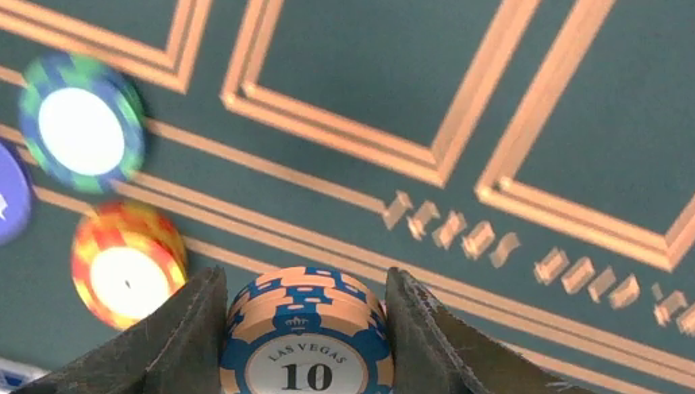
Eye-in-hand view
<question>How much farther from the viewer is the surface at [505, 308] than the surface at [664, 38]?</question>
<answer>approx. 43 mm</answer>
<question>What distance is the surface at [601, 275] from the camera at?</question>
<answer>approx. 221 mm</answer>
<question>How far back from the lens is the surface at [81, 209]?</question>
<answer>approx. 207 mm</answer>
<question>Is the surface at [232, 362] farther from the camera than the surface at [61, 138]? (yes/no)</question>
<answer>no</answer>
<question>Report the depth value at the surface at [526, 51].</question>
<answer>approx. 185 mm</answer>
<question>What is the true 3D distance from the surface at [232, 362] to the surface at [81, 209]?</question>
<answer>approx. 110 mm</answer>
